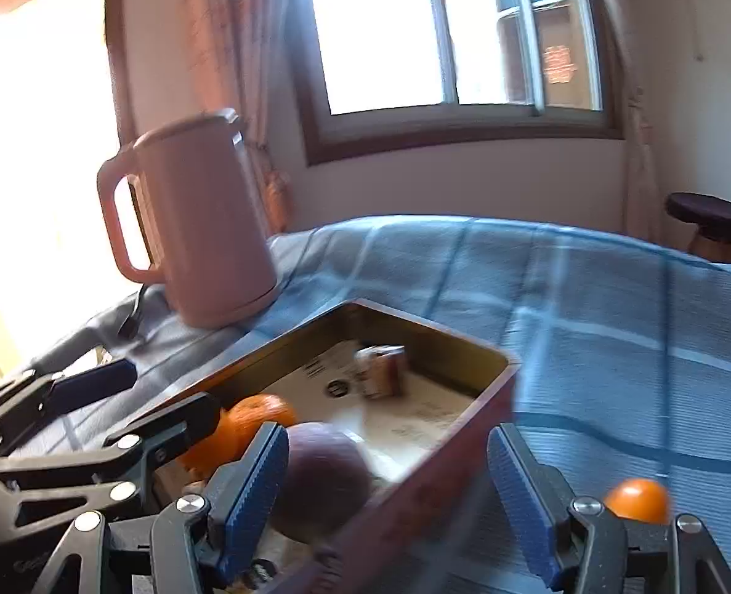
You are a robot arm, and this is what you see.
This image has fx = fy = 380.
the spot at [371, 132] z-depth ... 1195 millimeters
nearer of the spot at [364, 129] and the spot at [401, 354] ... the spot at [401, 354]
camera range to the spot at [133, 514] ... 74 millimeters
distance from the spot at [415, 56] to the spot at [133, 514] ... 1527 millimeters
